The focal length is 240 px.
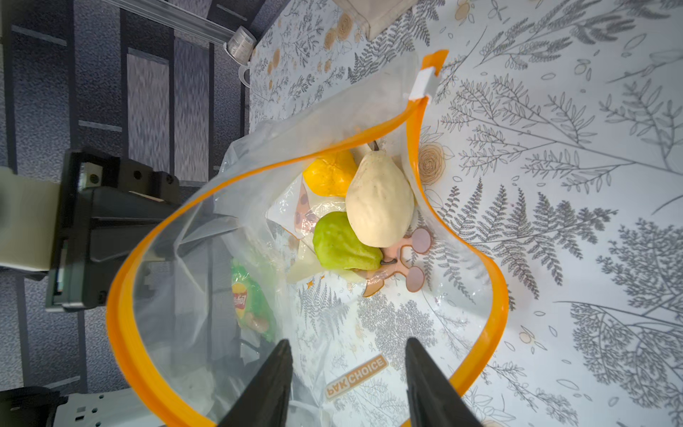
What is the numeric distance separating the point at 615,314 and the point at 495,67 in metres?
0.183

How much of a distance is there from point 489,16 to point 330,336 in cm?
40.9

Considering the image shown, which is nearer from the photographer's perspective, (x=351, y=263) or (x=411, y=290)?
(x=411, y=290)

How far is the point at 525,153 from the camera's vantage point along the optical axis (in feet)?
0.596

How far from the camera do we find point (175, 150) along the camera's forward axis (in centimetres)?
64.0

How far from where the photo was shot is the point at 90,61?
1.749 feet

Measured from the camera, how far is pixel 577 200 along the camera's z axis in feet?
0.523

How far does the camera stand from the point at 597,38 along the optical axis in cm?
15.2

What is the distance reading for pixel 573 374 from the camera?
6.33 inches

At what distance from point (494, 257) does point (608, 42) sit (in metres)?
0.147

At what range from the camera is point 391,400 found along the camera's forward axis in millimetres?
283

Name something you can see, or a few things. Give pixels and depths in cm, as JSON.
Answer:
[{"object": "cream pear-shaped fruit", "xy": [381, 200], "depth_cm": 22.1}, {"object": "yellow-orange fruit", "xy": [329, 178], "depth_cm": 29.8}, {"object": "green pear-shaped fruit", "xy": [344, 243], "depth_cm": 28.0}]

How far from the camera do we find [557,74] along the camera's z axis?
0.167m

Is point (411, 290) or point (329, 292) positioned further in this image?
point (329, 292)

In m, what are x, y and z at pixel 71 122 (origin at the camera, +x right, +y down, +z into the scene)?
(-0.599, -0.189, 0.523)

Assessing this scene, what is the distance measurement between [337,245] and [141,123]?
63.6 cm

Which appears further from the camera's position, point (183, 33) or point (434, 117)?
point (183, 33)

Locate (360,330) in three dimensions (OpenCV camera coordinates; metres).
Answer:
(0.022, 0.146, 0.327)
